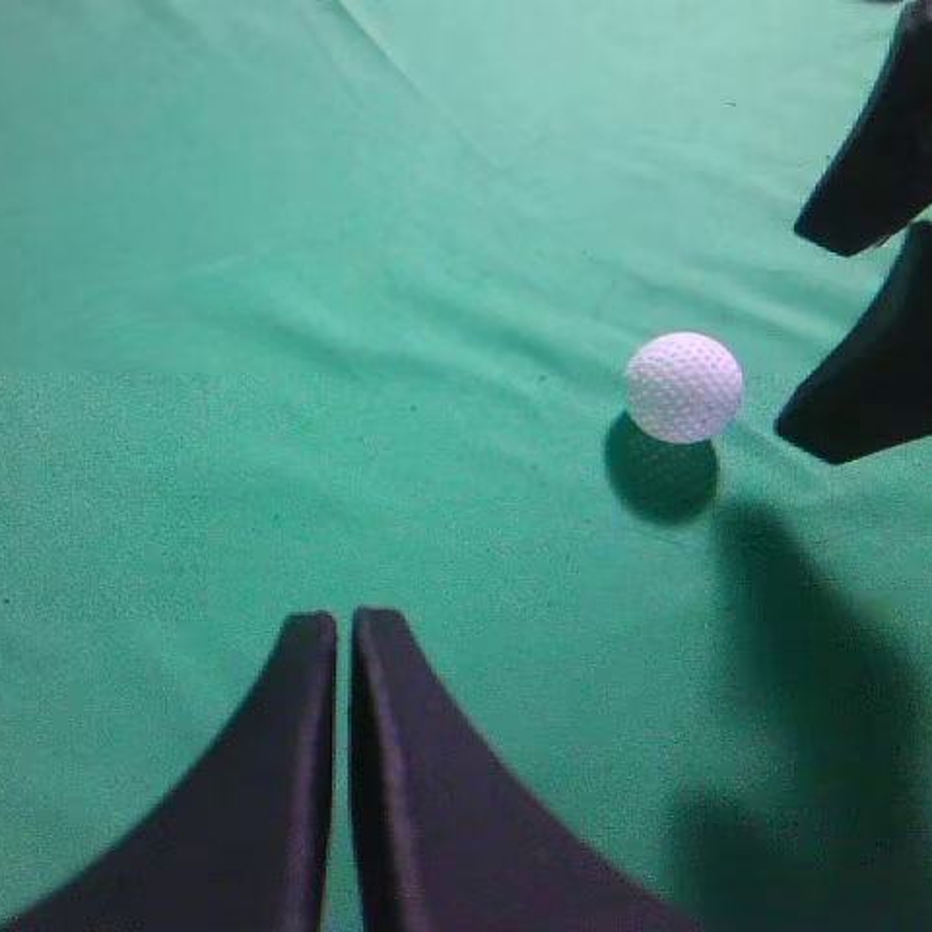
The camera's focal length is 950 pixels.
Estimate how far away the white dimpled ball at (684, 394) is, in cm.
32.5
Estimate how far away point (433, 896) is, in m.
0.063
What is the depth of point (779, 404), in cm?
36.1
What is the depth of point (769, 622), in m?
0.309
